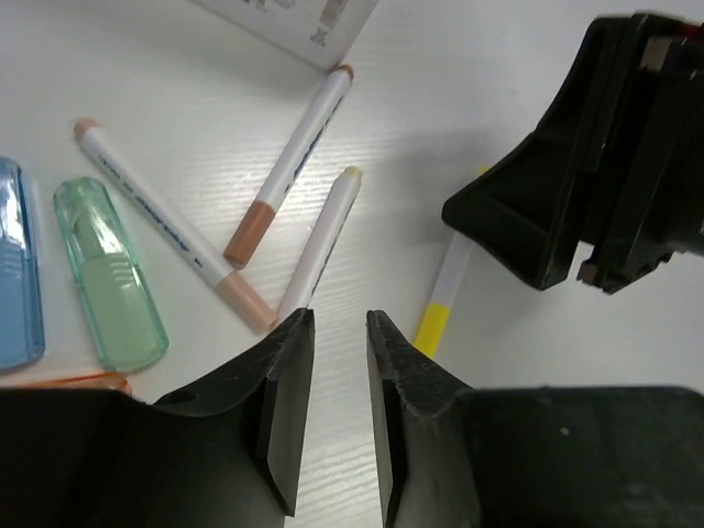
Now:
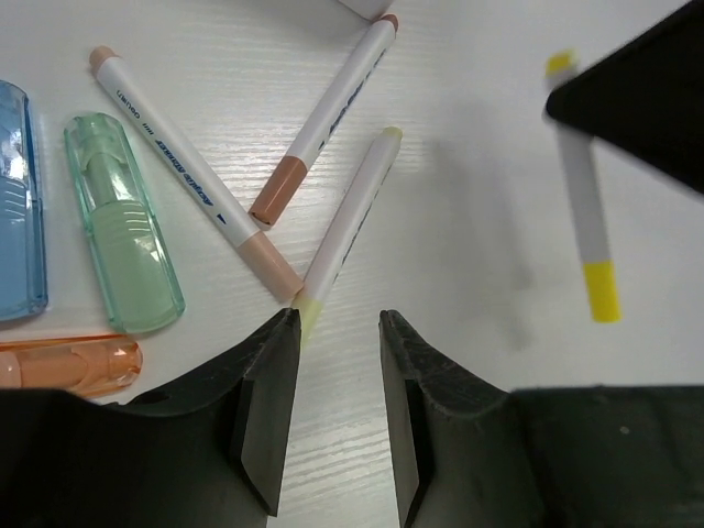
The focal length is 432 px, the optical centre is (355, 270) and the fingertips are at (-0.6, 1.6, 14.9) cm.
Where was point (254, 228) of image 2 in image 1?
[229, 268]
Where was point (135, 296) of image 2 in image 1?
[123, 338]
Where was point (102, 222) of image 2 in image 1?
[91, 274]
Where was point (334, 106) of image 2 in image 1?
[298, 151]
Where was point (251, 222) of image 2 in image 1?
[225, 263]
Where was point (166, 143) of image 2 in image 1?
[145, 199]
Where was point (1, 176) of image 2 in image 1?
[1, 240]
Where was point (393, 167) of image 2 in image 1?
[355, 203]
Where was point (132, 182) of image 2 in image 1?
[116, 236]
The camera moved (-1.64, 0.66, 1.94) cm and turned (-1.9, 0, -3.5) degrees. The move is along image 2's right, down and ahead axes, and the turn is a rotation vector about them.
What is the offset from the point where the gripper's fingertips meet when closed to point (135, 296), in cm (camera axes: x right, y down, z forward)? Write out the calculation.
Same point in image 1: (123, 338)
Lens distortion: small, but the shift is too small to rely on once the turn is undone
Depth by eye ≈ 15.8 cm
Right of the camera = (x - centre x) * depth / focal length = (135 - 355) * 15.8 / 432 = -8.0 cm
Down from the camera = (y - centre y) * depth / focal length = (296 - 270) * 15.8 / 432 = 1.0 cm
From the fingertips = (right, down, depth) - fingertips = (-8.0, 1.0, 15.8) - (-0.6, 1.6, 14.9) = (-7.4, -0.6, 0.9) cm
If I closed now, would that point be between the fingertips? no
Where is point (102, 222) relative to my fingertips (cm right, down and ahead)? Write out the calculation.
Same point in image 1: (91, 274)
Lens distortion: small
With the camera's turn undone = (91, 274) rotated by (1.9, 0, 3.5) degrees = (91, 244)
Parallax in y = 244 - 222 = 22 px
Pixels from centre = 244 - 270 = -26 px
Depth = (focal length * move down - pixels from centre * move ahead) / parallax = (432 * 0.66 - (-26) * 1.94) / 22 = (285.12 - (-50.44)) / 22 = 335.56 / 22 = 15.3 cm
Right of the camera = (x - centre x) * depth / focal length = (102 - 355) * 15.3 / 432 = -9.0 cm
Down from the camera = (y - centre y) * depth / focal length = (222 - 270) * 15.3 / 432 = -1.7 cm
From the fingertips = (right, down, depth) - fingertips = (-9.0, -1.7, 15.3) - (-0.6, 1.6, 14.9) = (-8.4, -3.3, 0.4) cm
If I closed now, would that point be between the fingertips? no
